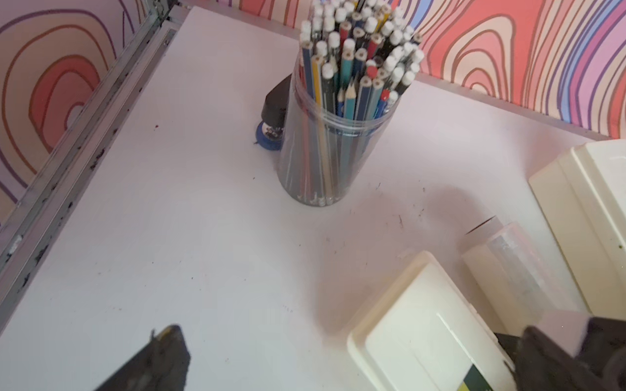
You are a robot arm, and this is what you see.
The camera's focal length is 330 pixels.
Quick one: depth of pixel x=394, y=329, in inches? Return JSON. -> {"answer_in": 9.0}
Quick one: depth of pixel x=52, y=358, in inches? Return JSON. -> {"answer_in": 10.9}
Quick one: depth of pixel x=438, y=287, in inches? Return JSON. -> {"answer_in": 10.0}
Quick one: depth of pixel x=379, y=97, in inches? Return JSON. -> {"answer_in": 7.9}
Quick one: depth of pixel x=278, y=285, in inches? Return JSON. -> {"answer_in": 12.5}
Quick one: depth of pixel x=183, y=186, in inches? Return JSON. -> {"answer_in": 13.3}
